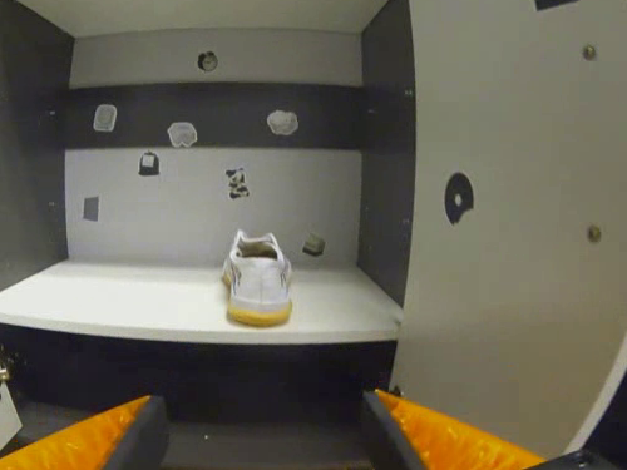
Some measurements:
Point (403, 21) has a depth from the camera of 40 cm.
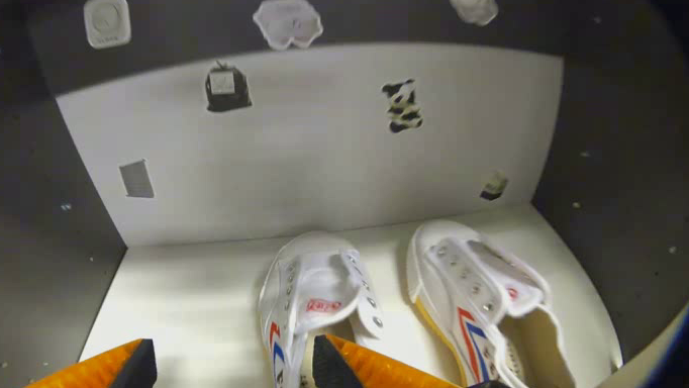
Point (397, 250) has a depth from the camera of 32 cm.
